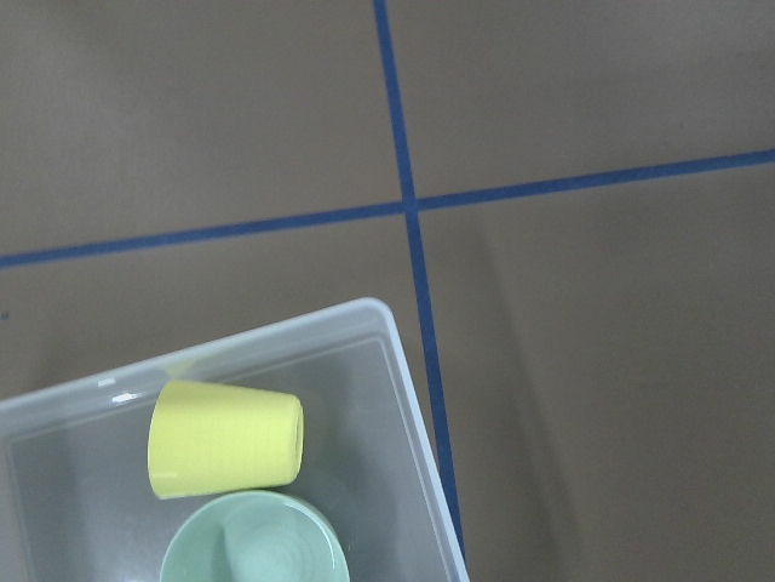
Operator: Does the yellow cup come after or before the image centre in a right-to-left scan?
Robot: After.
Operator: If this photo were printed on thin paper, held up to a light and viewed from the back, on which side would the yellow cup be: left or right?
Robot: Right.
